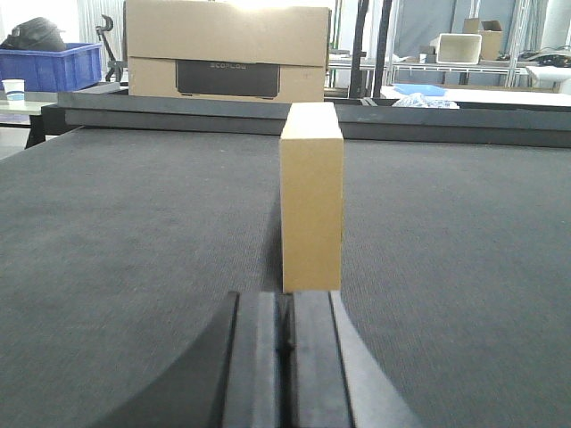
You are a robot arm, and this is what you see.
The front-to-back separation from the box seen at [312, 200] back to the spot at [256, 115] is 67 centimeters.
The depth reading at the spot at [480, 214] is 64 centimeters.
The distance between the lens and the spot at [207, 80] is 106 centimeters.
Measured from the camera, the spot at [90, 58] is 198 centimeters away.
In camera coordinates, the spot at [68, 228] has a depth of 54 centimeters.
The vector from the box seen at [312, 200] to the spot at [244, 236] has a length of 18 centimeters.
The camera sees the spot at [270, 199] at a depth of 66 centimeters.
